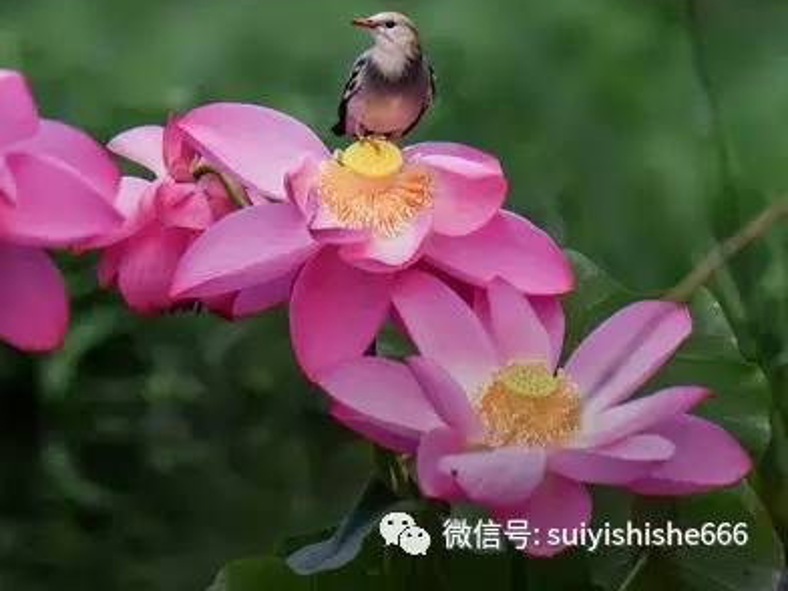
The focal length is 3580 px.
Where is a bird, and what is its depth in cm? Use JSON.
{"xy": [386, 81], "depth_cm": 219.5}
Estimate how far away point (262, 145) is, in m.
2.19
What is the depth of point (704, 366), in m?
2.31
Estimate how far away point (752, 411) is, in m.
2.31
